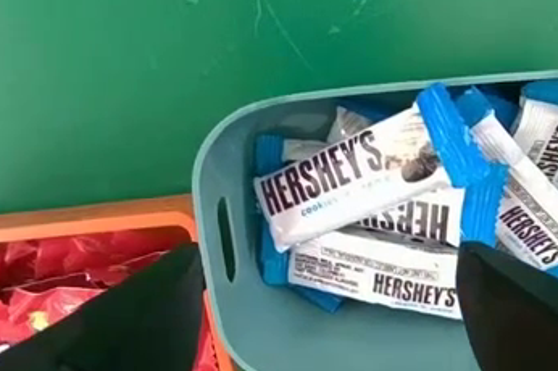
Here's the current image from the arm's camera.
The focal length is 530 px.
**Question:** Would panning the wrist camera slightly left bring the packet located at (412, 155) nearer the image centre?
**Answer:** no

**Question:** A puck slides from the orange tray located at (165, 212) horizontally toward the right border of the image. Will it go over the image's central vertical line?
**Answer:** yes

